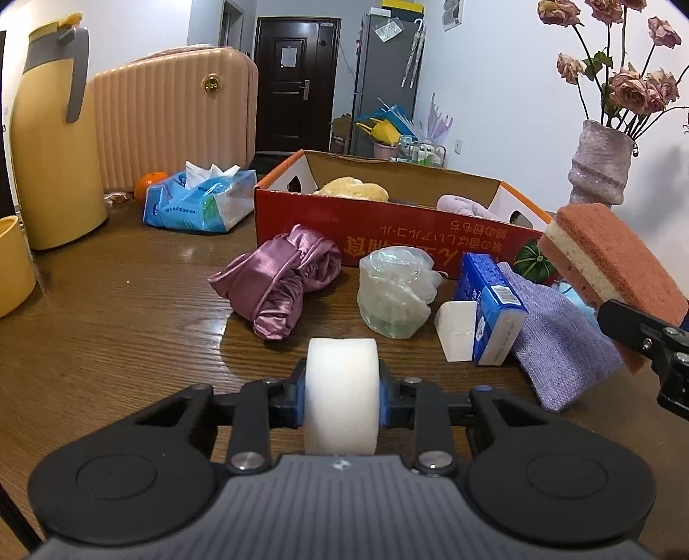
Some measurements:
Between point (569,141) and point (432,377), the lens is nearest to point (432,377).
Measured from the camera, point (443,438) is 0.069m away.
The photo places point (454,160) at a depth of 1.768m.
Of point (491,262) and point (324,63), the shallower in depth is point (491,262).
